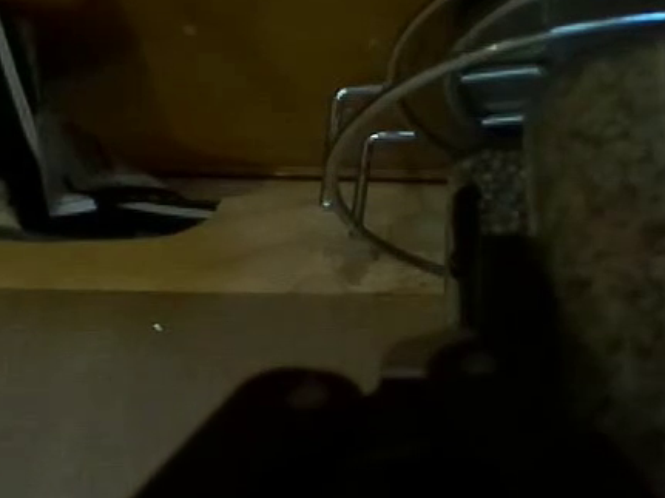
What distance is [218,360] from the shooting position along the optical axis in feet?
1.25

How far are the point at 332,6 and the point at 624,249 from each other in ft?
0.57

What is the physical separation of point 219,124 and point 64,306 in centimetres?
8.2

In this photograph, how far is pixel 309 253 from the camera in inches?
15.29

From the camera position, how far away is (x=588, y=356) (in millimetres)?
145

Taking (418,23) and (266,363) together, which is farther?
(266,363)

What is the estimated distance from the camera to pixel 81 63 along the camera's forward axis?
13.44 inches

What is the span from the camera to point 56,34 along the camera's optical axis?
0.33m

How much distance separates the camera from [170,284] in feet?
1.27

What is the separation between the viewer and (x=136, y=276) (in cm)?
39.0

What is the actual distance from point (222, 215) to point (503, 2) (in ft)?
0.57

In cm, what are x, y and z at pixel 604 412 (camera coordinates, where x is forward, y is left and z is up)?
(14.0, -3.4, -2.0)

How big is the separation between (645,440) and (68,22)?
0.764 feet

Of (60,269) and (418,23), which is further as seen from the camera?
(60,269)

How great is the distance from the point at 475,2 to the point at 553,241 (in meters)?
0.12

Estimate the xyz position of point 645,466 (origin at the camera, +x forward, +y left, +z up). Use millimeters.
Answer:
(135, -38, -26)

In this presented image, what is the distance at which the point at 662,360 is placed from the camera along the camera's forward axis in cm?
13.9

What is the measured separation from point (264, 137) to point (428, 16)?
0.12 meters

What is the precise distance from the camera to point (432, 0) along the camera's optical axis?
0.27m

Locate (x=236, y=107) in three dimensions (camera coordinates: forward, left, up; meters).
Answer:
(0.361, 0.029, 0.045)
